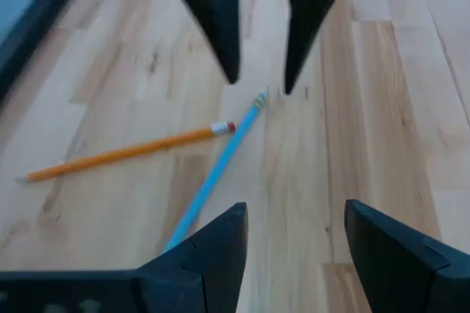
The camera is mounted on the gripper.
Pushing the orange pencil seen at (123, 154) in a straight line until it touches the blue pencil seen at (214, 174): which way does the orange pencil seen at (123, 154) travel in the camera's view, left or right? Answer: Right.
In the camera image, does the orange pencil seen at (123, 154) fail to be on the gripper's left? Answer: No.
